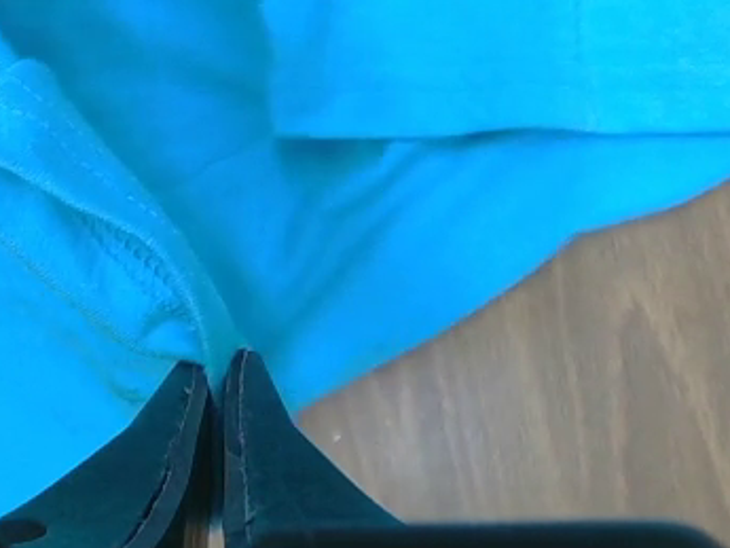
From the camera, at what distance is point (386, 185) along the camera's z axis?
0.782ft

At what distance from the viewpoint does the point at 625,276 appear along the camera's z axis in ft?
0.82

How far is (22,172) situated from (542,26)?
15.4 centimetres

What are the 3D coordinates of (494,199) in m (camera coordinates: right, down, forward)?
(0.035, -0.020, 0.235)

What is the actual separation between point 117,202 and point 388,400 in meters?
0.14

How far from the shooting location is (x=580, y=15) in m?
0.23

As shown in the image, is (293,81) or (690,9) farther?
(690,9)

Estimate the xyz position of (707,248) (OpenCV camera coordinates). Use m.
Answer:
(0.096, -0.007, 0.250)

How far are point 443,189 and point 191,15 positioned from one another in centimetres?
8.6

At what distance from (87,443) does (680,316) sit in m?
0.17

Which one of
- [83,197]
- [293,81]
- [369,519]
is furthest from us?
[293,81]

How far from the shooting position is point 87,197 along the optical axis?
13.1 cm

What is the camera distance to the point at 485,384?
0.25 m

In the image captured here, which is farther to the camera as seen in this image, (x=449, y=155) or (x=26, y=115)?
(x=449, y=155)

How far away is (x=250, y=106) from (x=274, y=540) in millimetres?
213

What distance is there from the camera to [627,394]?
0.26 m

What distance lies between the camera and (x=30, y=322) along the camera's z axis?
0.23 m

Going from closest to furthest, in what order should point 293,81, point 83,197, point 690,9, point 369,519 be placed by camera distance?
point 369,519 → point 83,197 → point 293,81 → point 690,9

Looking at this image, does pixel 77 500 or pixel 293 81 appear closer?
pixel 77 500

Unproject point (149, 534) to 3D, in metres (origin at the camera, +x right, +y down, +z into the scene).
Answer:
(-0.019, 0.023, 0.072)

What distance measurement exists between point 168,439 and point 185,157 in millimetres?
150

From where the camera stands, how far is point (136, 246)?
0.447ft

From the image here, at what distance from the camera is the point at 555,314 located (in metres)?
0.25
